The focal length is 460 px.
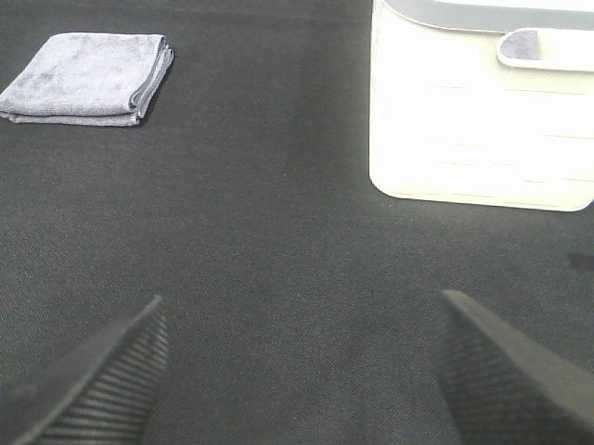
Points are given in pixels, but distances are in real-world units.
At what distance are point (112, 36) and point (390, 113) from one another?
1.326ft

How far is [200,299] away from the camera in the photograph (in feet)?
1.278

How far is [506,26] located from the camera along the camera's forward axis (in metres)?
0.299

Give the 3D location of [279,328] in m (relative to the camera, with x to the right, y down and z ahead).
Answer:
(-0.014, 0.098, 0.374)

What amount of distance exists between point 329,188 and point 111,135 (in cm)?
24.9

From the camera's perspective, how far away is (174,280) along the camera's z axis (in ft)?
1.314

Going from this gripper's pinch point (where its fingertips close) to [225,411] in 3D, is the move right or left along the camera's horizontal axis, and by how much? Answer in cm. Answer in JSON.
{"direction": "left", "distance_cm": 5.1}

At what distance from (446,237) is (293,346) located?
0.177 metres

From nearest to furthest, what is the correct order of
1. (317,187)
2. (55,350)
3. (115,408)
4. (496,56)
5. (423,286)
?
(115,408)
(496,56)
(55,350)
(423,286)
(317,187)

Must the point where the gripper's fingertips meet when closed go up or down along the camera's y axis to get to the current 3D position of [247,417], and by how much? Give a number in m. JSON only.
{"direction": "down", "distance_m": 0.118}

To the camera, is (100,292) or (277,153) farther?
(277,153)

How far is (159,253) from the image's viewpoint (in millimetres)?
418

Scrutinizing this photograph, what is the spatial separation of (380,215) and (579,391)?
378 millimetres

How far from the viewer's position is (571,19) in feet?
0.968

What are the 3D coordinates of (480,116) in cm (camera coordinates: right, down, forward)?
(14.2, -7.0, 36.2)

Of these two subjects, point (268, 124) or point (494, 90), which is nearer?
point (494, 90)

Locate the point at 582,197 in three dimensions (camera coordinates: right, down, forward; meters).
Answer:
(0.258, -0.008, 0.424)

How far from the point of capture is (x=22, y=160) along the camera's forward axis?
489 mm

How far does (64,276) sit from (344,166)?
0.933 ft

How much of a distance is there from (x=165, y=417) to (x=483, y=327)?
0.973ft

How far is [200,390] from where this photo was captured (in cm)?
34.3

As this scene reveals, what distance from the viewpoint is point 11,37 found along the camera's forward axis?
63.3 centimetres

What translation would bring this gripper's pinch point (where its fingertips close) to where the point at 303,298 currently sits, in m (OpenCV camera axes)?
(0.005, 0.046, 0.271)

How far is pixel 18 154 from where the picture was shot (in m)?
0.495

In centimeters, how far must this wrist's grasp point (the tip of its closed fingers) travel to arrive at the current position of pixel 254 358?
25.5

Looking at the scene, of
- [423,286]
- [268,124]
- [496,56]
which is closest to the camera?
[496,56]

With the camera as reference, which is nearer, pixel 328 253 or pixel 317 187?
pixel 328 253
